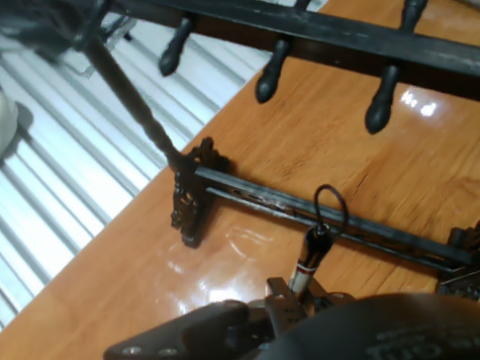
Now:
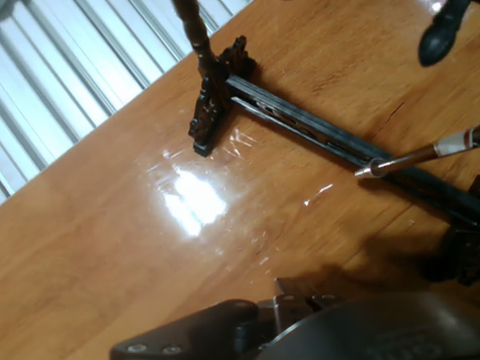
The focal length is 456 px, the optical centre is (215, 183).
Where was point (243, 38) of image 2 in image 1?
[209, 138]
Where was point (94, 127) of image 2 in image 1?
[92, 238]
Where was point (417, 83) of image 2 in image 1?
[375, 156]
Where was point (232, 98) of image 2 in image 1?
[207, 189]
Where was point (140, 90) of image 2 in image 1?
[131, 198]
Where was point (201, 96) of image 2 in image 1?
[176, 190]
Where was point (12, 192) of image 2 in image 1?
[20, 309]
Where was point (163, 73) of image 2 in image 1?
[150, 180]
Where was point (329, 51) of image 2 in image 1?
[292, 140]
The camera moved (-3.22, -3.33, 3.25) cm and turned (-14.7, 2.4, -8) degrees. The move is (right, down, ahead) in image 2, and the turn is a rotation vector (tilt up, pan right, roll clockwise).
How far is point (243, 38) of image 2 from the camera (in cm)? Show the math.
Match in image 1: (209, 138)
Lens distortion: small
With the camera's turn undone = (209, 138) rotated by (14.7, -2.4, 8) degrees = (204, 12)
Disparity in x = 204 - 243 = -39 px
Pixels from centre = 204 - 215 = -11 px
Depth = (focal length · move right - pixels from centre · move ahead) / disparity = (456 · (-3.22) - (-11) · 3.25) / (-39) = (-1468.32 - (-35.75)) / (-39) = -1432.57 / (-39) = 36.7 cm
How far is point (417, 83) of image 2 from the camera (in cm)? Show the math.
Match in image 1: (375, 156)
Lens distortion: small
With the camera's turn undone = (375, 156) rotated by (14.7, -2.4, 8) degrees = (371, 58)
Disparity in x = 371 - 417 = -46 px
Pixels from centre = 371 - 215 = 156 px
Depth = (focal length · move right - pixels from centre · move ahead) / disparity = (456 · (-3.22) - 156 · 3.25) / (-46) = (-1468.32 - 507) / (-46) = -1975.32 / (-46) = 42.9 cm
